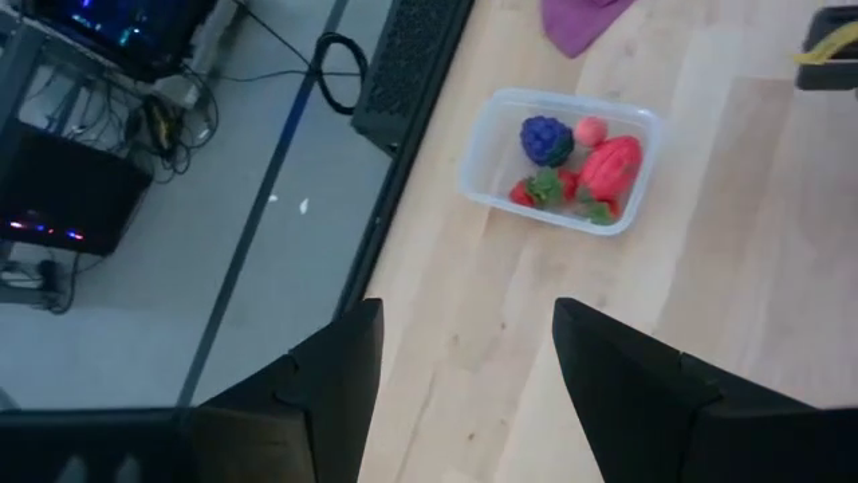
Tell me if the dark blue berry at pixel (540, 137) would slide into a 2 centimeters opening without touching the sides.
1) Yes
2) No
2) No
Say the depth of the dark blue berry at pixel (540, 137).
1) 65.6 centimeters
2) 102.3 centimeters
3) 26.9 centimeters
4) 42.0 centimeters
4) 42.0 centimeters
